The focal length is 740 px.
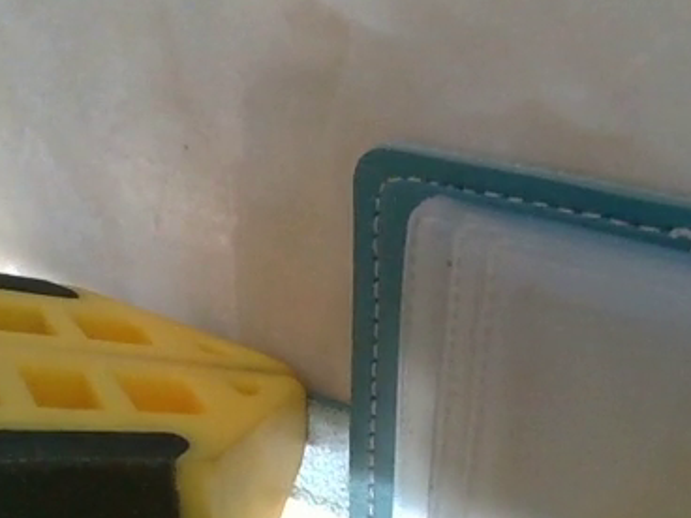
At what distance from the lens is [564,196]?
7.9cm

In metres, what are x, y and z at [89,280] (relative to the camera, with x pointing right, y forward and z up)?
(-0.049, 0.147, -0.004)

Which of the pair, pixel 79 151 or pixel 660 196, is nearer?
pixel 660 196

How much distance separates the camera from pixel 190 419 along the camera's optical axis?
8.9 cm

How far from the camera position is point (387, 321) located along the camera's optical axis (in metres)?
0.10

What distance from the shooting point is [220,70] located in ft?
0.35

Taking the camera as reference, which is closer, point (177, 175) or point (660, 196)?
point (660, 196)

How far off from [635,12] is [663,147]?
1.3 cm

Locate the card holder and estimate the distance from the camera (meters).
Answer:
[370,438], 0.104 meters

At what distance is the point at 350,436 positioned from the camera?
108mm

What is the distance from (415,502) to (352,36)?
0.201 feet

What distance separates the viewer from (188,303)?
13.0cm

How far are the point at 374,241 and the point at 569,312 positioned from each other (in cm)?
3.0

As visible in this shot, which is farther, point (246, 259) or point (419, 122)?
point (246, 259)

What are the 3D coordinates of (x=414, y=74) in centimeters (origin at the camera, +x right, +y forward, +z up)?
(0.8, 8.9, 2.2)

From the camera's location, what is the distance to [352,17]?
3.63 inches

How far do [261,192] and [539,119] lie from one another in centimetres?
4.5

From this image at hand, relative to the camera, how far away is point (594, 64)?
7.5 centimetres
